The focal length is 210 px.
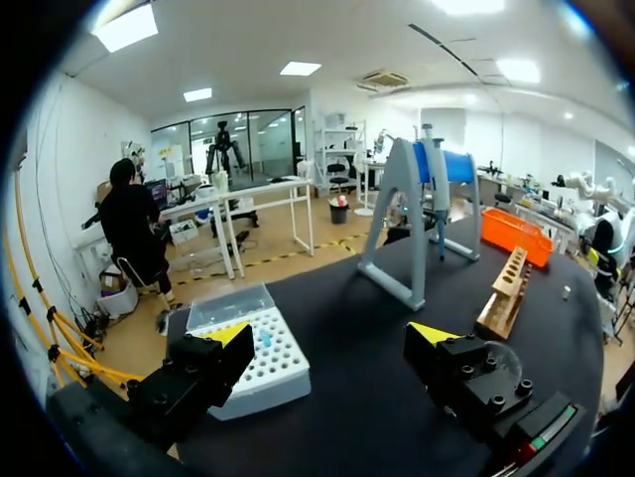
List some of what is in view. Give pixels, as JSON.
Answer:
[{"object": "box", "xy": [254, 349]}]

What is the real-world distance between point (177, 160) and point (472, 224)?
230.65 inches

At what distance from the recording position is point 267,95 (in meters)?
4.11

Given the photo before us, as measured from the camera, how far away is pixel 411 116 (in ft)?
16.81

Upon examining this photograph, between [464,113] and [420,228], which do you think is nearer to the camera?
[420,228]

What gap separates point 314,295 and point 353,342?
4.92 inches

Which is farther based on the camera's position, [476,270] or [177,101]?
[177,101]

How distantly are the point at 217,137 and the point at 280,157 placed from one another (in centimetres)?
328.1

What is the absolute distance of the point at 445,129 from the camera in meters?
4.54

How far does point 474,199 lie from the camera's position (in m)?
0.42

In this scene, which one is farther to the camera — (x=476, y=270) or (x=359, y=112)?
(x=359, y=112)

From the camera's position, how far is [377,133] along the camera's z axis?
4919 millimetres

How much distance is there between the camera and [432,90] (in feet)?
9.89

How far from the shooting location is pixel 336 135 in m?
4.41

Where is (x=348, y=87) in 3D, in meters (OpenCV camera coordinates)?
(0.498, -3.763, 3.867)

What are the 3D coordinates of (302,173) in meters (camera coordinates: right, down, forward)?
(-0.218, -0.648, 1.729)

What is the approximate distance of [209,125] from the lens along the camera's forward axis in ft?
13.64

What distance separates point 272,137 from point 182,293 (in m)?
4.98
